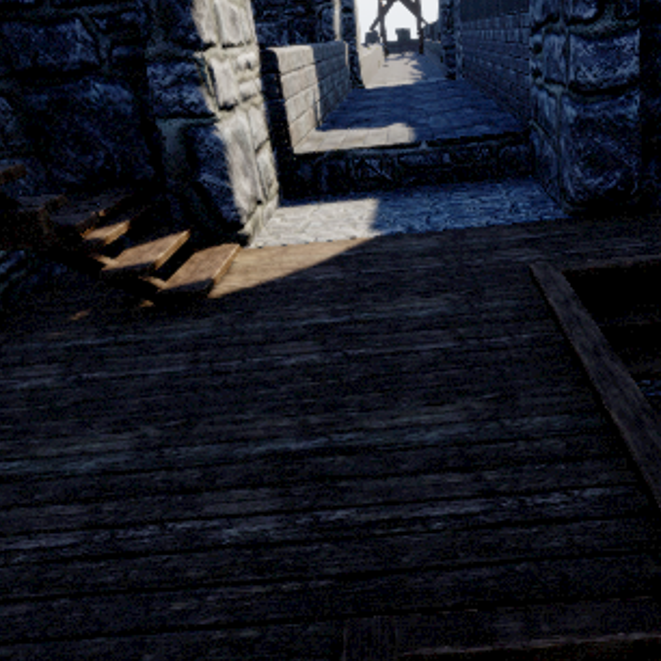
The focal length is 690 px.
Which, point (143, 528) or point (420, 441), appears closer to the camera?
point (143, 528)

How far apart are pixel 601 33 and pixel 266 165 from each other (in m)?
3.48

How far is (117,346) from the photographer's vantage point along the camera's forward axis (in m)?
4.46

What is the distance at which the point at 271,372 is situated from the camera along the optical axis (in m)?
3.76

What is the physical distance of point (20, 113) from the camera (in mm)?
6016

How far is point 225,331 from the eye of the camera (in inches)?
175

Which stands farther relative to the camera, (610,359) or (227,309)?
(227,309)

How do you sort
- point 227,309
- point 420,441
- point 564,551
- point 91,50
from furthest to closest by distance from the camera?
point 91,50, point 227,309, point 420,441, point 564,551

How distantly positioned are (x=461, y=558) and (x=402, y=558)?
0.63ft

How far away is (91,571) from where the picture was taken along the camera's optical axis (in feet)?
7.88

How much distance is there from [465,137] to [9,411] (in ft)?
18.7

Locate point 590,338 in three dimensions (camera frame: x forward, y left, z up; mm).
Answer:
(3435, -1344, -48)

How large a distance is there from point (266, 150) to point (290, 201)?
682mm

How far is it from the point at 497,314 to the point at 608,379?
3.83 feet

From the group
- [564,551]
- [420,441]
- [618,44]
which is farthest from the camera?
[618,44]

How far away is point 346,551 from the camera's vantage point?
89.4 inches

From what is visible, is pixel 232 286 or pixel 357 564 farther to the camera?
pixel 232 286

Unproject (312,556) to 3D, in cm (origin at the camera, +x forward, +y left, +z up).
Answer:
(228, 6, -77)

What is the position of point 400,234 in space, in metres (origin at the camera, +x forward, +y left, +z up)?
(6.22, -0.65, 0.80)

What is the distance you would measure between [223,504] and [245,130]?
186 inches

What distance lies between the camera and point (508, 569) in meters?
2.06

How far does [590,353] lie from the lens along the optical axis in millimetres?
3271

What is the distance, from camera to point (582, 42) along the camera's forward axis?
5.35 meters
